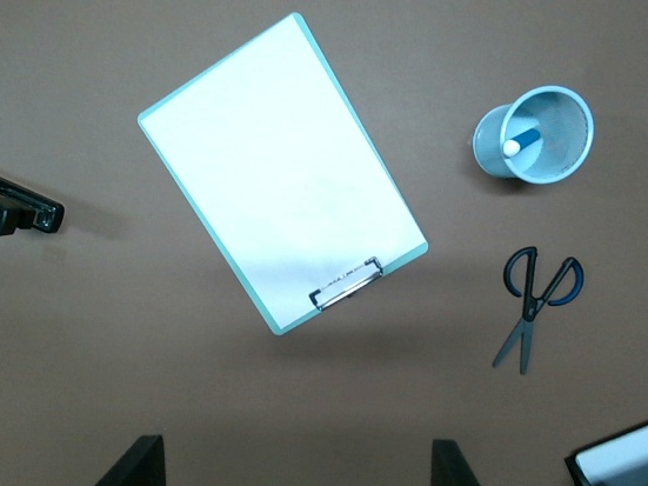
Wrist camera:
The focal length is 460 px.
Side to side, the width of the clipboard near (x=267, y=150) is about 8.7 in.
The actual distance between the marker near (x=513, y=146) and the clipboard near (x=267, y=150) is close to 10.6 in.
